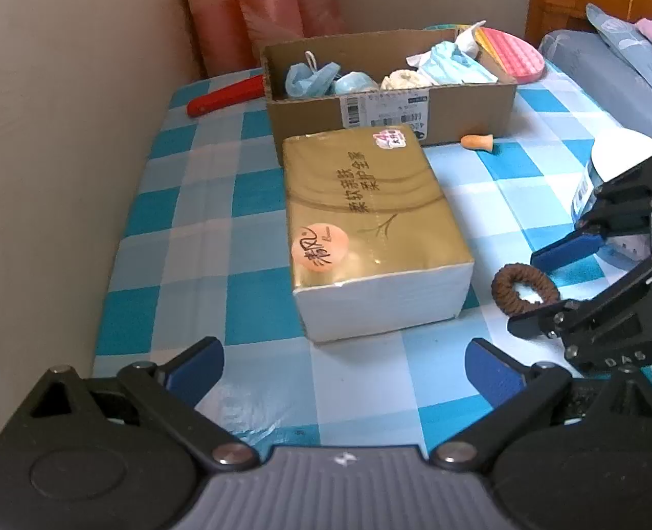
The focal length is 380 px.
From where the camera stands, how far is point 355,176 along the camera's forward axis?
227mm

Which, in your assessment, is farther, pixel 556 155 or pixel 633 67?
pixel 633 67

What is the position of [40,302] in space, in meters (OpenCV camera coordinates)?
(-0.184, 0.026, 0.193)

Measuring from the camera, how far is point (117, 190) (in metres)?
0.31

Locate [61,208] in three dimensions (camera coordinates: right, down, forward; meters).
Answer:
(-0.192, -0.038, 0.225)

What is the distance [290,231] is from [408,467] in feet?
0.54

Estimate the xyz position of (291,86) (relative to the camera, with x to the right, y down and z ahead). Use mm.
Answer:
(-32, -155, 305)

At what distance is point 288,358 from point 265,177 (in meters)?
0.17

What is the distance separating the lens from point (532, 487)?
0.143ft

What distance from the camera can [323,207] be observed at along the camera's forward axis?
213 mm

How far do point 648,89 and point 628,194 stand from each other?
2.826 feet

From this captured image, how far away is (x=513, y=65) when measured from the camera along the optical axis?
0.42m

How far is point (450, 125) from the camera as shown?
12.48 inches

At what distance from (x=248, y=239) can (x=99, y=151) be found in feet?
0.53

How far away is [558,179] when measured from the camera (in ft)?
0.97

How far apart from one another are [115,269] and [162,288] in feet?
0.19

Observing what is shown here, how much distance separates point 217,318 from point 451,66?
0.988ft

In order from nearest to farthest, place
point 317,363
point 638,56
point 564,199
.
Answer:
point 317,363 → point 564,199 → point 638,56

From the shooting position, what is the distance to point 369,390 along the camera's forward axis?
0.21 meters

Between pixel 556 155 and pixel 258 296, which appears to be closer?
pixel 258 296

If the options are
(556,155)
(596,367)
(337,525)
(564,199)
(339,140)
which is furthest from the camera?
(556,155)

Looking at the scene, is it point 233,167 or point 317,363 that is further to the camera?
point 233,167

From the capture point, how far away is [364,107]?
0.29 m
